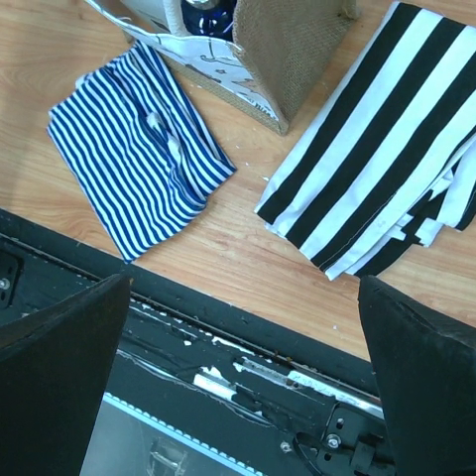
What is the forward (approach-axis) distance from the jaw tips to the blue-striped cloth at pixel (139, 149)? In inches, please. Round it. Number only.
10
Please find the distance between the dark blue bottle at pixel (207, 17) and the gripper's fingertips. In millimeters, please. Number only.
199
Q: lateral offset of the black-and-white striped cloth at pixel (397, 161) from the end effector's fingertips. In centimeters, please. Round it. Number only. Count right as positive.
13
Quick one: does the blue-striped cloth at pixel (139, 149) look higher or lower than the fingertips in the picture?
Higher
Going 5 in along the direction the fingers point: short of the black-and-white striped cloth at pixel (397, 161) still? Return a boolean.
True
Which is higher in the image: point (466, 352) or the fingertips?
The fingertips
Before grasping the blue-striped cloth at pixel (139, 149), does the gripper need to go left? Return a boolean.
True
